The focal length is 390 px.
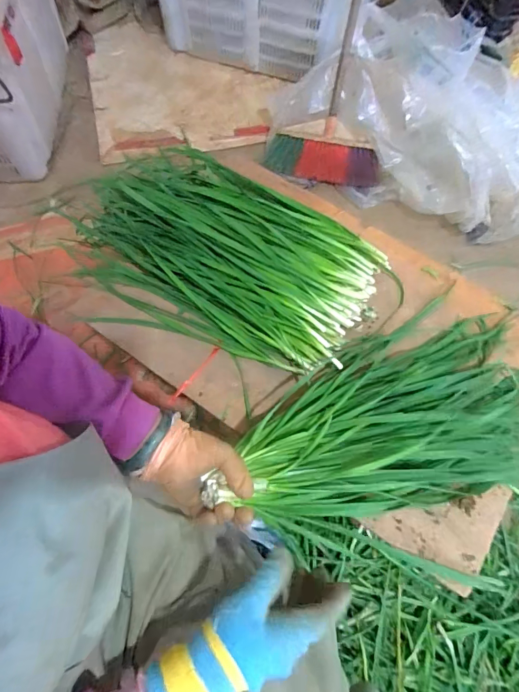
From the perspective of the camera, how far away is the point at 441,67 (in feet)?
2.880

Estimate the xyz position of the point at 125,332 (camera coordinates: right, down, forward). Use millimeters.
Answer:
(-189, -20, 542)

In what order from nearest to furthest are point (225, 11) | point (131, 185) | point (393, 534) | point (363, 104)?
point (393, 534)
point (131, 185)
point (363, 104)
point (225, 11)

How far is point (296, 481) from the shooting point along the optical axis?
39.9 cm

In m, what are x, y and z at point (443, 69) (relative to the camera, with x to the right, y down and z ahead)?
(0.420, -0.632, 0.880)

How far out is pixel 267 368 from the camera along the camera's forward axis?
526 millimetres

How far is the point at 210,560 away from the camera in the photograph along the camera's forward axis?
386mm

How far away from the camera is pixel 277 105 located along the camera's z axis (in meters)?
1.112

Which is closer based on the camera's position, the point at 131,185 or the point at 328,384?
the point at 328,384

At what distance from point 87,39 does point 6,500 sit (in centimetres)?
146.7

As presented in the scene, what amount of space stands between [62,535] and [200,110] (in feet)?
4.150

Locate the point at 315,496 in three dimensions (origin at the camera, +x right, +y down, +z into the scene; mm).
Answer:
(61, 165, 421)

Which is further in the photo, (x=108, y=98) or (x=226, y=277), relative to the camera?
(x=108, y=98)

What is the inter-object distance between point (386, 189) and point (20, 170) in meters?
0.976

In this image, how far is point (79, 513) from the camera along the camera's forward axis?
0.269m

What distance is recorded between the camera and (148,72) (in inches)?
48.42

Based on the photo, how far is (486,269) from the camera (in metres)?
1.014

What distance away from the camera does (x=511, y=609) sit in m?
0.696

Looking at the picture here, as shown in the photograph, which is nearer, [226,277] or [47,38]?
[226,277]

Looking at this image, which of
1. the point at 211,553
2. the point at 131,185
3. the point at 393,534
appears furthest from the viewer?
the point at 131,185

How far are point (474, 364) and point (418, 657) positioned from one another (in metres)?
0.508

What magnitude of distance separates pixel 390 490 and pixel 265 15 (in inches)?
49.26

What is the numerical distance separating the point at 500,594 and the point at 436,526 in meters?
0.413
